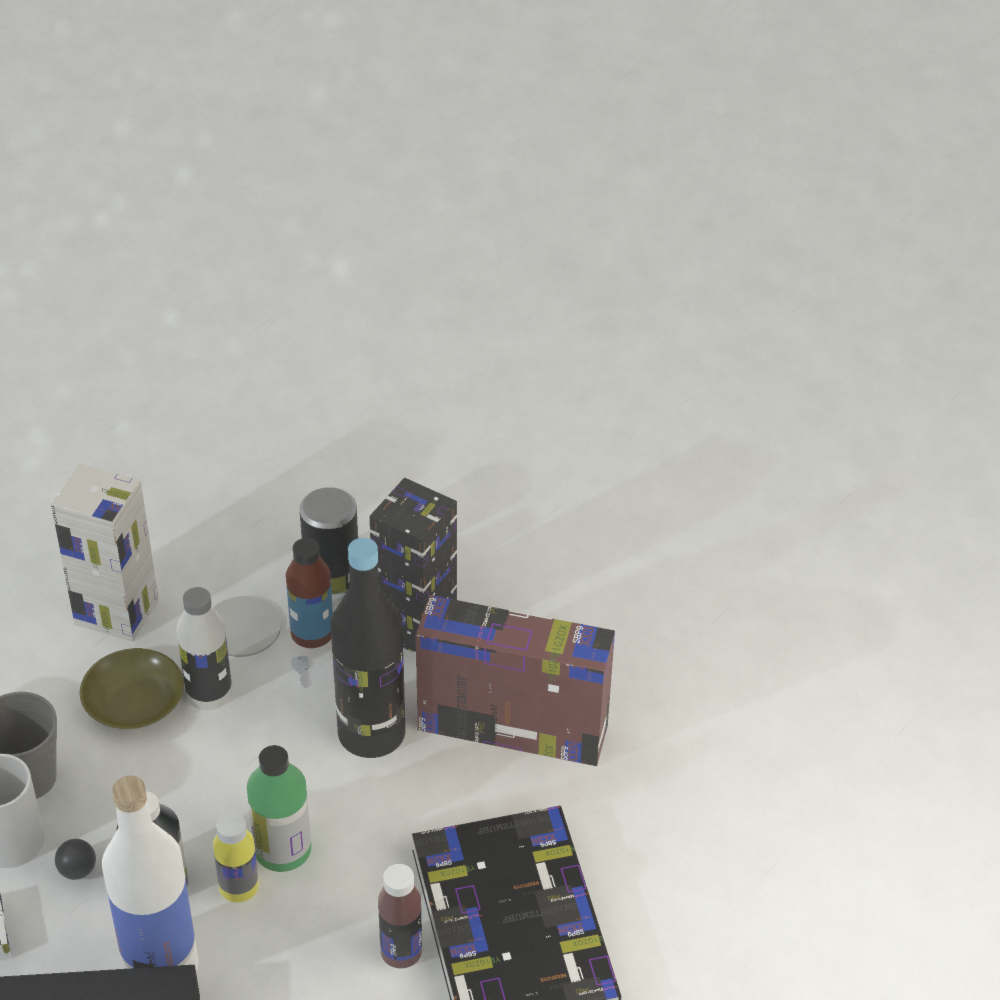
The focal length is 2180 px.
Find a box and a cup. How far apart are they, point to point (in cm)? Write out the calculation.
Box: pixel (513, 679), depth: about 233.1 cm
Cup: pixel (30, 736), depth: about 238.3 cm
Difference in the image plane: about 53.2 cm
Depth difference = 238.3 - 233.1 = 5.2 cm
Distance = sqrt(difference in the image plane^2 + depth difference^2) = sqrt(53.2^2 + 5.2^2) = 53.5 cm
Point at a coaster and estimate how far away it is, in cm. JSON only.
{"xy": [249, 625], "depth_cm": 253.6}
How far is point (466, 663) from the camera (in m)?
2.331
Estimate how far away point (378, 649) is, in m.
2.279
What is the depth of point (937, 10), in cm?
344.6
